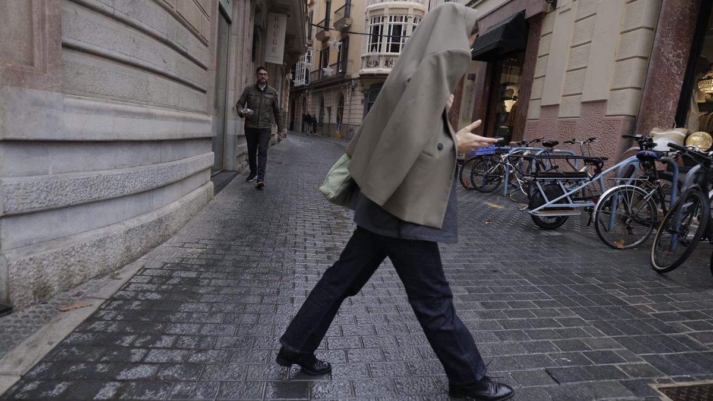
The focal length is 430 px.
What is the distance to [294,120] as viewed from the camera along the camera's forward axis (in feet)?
178

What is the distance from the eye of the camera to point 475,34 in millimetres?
1980

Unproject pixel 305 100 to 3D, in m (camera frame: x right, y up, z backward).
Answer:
(-5.84, 11.35, -49.44)

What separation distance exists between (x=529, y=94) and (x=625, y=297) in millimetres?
8328

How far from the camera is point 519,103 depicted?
37.9ft

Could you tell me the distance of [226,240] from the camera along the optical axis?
4633mm

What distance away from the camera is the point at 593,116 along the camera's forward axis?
28.3 feet

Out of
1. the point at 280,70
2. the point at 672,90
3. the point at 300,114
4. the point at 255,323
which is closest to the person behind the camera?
the point at 255,323

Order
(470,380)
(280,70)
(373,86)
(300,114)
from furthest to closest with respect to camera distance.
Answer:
(300,114) → (373,86) → (280,70) → (470,380)

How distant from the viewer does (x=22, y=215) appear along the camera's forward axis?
274cm

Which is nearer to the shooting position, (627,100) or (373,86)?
(627,100)

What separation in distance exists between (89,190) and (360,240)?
2.28m

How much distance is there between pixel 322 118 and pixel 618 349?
41.8 metres

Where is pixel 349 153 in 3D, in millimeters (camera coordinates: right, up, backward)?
(-34, 237, -2195)

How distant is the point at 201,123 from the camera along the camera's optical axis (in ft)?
18.4

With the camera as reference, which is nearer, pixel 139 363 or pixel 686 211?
pixel 139 363

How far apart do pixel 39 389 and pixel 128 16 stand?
2819 mm

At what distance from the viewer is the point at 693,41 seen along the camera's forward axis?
7402 millimetres

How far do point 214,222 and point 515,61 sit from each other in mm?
10913

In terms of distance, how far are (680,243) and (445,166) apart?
4.04 meters

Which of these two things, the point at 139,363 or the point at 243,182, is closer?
the point at 139,363

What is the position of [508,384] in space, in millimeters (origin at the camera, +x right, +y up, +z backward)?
(834, -1008, -2381)

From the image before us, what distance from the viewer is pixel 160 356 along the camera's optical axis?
2402mm
